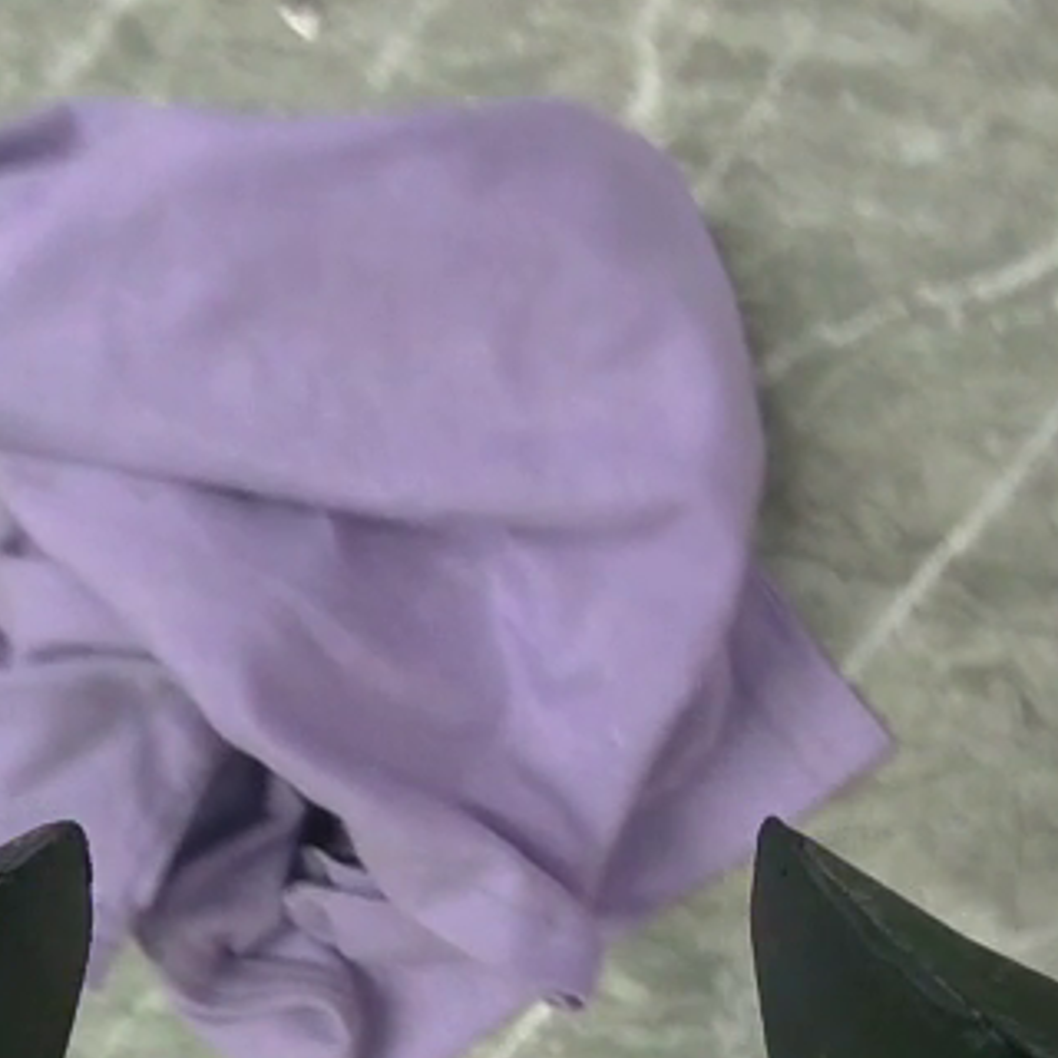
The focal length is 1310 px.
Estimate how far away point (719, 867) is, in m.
0.31
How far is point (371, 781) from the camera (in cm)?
25.0
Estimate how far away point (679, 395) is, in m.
0.25
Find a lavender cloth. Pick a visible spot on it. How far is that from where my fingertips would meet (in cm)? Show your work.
Where the fingertips would meet: pixel (412, 859), depth ≈ 14.9 cm
Lavender cloth: pixel (319, 454), depth ≈ 24.5 cm
Ahead = object depth - fingertip depth = 24.5 - 14.9 = 9.6 cm
Right of the fingertips ≈ -2.1 cm
Down from the fingertips ≈ -6.4 cm
Straight-line distance = √(ahead² + right² + down²) = √(9.6² + (-2.1)² + (-6.4)²) = 11.7 cm
